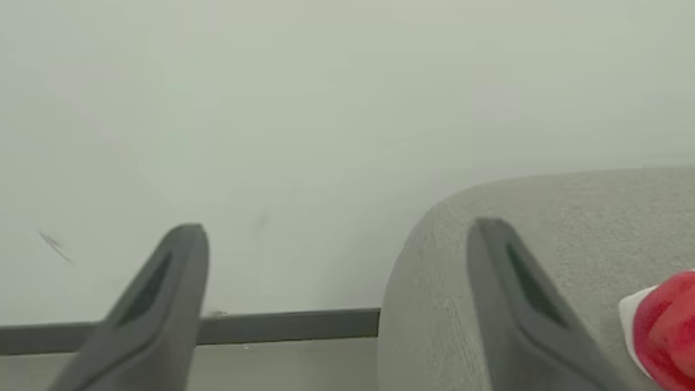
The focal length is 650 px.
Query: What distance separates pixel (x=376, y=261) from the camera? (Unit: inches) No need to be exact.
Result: about 34 inches
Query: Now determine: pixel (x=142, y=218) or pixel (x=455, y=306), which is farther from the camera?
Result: pixel (x=142, y=218)
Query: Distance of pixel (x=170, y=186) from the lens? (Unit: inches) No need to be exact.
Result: about 32 inches
